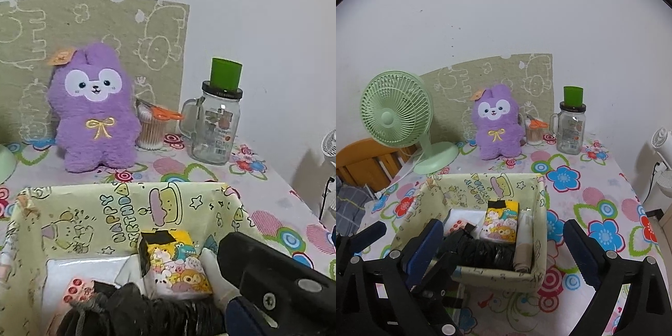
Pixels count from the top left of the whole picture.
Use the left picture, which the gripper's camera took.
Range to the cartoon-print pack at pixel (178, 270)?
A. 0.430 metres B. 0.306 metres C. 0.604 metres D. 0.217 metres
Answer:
D
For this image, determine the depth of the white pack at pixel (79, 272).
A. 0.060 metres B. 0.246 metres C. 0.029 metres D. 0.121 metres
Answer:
B
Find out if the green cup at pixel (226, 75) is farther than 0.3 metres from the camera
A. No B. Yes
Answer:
B
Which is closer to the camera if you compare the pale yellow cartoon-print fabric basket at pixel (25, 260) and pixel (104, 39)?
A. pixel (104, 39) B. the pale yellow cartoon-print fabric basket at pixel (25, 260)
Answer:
B
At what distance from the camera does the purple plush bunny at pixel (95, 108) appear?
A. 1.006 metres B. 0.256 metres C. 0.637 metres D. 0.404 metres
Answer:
D
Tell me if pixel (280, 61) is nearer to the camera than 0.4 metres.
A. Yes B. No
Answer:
B
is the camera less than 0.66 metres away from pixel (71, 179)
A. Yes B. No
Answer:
A
